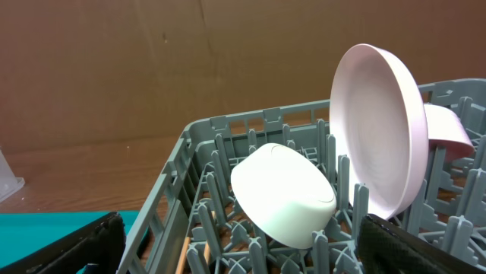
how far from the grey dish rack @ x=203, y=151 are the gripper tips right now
about 35.5 centimetres
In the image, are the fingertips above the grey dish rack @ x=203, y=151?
no
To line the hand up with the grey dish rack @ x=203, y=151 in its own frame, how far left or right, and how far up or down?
left by 7.0 centimetres and down by 13.7 centimetres
